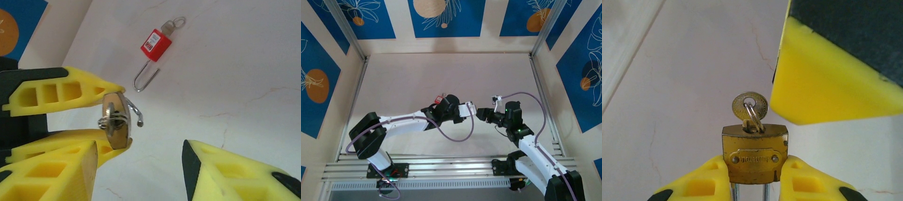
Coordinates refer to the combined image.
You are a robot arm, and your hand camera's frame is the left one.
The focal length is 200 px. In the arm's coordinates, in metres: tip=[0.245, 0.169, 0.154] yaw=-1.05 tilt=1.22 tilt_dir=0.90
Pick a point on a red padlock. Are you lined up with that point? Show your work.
Red padlock: pixel (155, 44)
Where the gripper would land if lowered straight down: (253, 180)
Offset right in the picture: about -0.085 m
Offset up in the picture: about 0.208 m
Picture right, in the arm's axes = (cos(yaw), sin(yaw)) = (cos(-1.05), sin(-1.05)) = (0.498, -0.867)
Picture up, in the arm's axes = (-sin(yaw), cos(yaw)) = (0.867, 0.498)
Move = offset right * picture right + offset up * picture up = -0.085 * (0.498, -0.867) + 0.208 * (0.867, 0.498) = (0.138, 0.177) m
Target = tip + move = (0.245, 0.169) + (0.138, 0.177) = (0.383, 0.346) m
Distance to move = sqrt(0.138^2 + 0.177^2) = 0.224 m
Lined up (within 0.02 m)? 0.224 >= 0.02, so no
